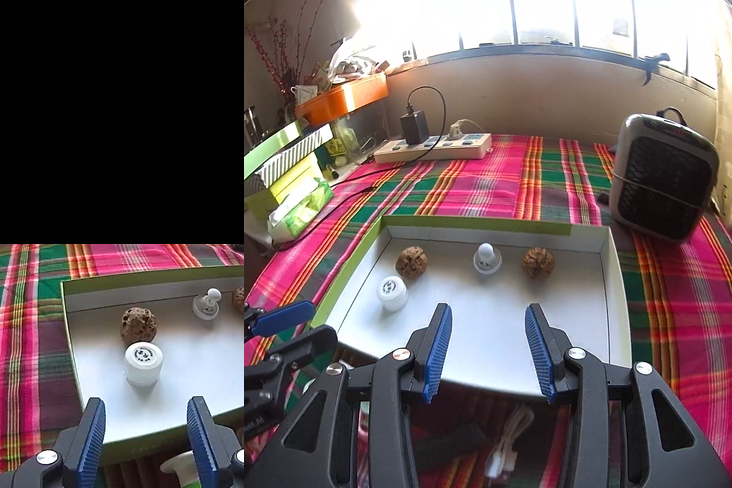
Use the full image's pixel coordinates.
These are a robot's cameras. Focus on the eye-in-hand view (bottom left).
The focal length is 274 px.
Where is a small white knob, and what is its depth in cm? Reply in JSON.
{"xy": [207, 304], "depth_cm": 23.8}
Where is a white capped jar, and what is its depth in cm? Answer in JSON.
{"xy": [142, 363], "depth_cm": 18.5}
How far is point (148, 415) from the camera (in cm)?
17.8
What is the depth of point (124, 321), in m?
0.211
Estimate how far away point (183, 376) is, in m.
0.204
